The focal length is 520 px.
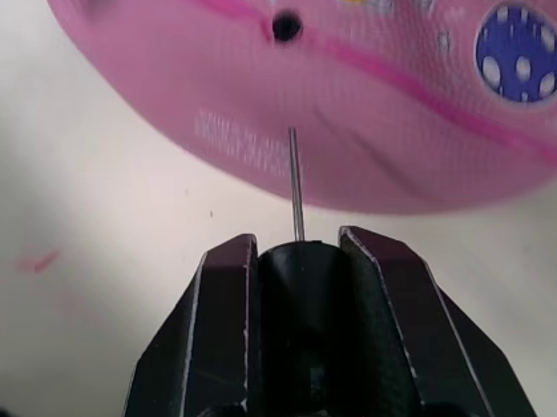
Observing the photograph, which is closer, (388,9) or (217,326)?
(217,326)

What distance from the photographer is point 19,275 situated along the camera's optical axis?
0.775 ft

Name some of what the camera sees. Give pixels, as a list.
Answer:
- needle (297, 181)

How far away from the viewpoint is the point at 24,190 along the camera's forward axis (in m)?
0.25

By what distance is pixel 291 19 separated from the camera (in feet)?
0.44

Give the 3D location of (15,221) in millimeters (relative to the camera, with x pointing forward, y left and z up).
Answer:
(244, 128, -6)

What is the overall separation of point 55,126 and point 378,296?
0.23m

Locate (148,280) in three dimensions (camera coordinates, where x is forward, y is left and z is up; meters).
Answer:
(0.225, 0.057, -0.032)

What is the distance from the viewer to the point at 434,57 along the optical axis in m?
0.12

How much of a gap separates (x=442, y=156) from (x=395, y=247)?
5.7 centimetres

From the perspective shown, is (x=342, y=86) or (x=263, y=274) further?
(x=342, y=86)

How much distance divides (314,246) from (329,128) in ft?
0.19

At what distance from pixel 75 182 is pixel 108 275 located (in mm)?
50

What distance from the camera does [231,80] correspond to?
14.6cm

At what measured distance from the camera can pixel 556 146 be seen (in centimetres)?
12.3

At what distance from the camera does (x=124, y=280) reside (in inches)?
8.92

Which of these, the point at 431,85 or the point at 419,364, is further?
the point at 431,85

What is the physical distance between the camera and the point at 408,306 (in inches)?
2.77
